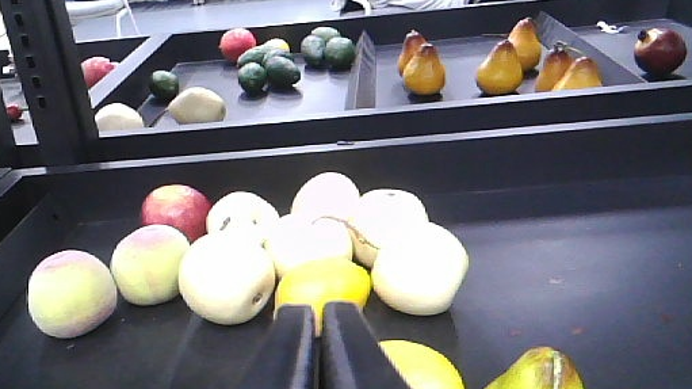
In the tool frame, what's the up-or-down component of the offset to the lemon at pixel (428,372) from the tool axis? 20.1 centimeters down
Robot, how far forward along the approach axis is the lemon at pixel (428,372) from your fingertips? about 26.4 centimeters
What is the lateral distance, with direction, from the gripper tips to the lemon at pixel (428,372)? 7.8 centimeters to the right
